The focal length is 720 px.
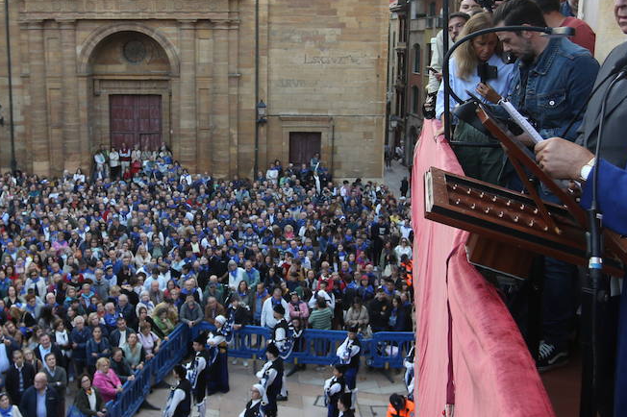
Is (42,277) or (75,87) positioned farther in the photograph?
(75,87)

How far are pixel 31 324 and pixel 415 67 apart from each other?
27.1 meters

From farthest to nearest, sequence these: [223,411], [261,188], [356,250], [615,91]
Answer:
[261,188] → [356,250] → [223,411] → [615,91]

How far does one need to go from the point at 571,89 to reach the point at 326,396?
27.6 feet

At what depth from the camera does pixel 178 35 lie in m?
24.3

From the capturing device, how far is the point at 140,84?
25.2 metres

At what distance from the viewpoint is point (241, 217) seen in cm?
1926

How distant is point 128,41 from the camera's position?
25120 millimetres

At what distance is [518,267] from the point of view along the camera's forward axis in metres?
2.17

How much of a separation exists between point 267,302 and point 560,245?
11.8 meters

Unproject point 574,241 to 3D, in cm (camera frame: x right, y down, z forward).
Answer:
(73, 9, 216)

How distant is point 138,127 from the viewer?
25740mm

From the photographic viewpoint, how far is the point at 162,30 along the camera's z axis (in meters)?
24.3

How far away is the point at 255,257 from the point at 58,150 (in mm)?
12147

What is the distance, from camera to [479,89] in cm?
263

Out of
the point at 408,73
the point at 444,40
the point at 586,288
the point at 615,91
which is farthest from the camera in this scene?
the point at 408,73

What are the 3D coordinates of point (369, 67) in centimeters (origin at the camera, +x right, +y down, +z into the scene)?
(190, -493, 2515)

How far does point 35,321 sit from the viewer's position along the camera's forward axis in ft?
40.3

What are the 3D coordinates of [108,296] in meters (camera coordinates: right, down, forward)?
(-3.92, 1.66, 13.49)

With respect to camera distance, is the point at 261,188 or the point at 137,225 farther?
the point at 261,188

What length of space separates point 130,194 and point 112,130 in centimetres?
564

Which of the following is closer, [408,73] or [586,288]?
[586,288]

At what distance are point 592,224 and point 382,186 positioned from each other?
2347 centimetres
